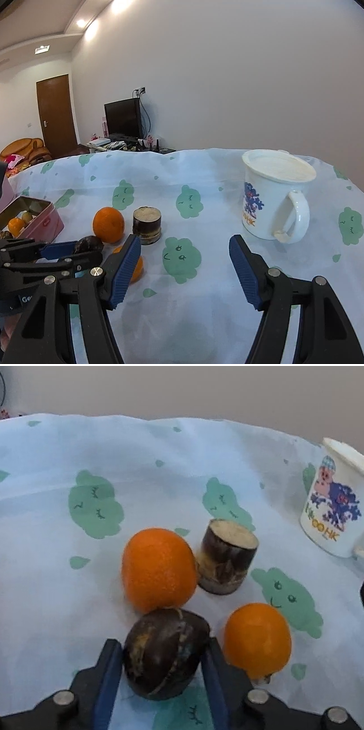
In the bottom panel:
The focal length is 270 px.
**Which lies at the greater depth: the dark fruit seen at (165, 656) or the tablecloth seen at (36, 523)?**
The tablecloth.

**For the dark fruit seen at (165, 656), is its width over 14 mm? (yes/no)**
Yes.

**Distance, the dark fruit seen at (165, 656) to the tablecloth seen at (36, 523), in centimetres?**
14.9 cm.

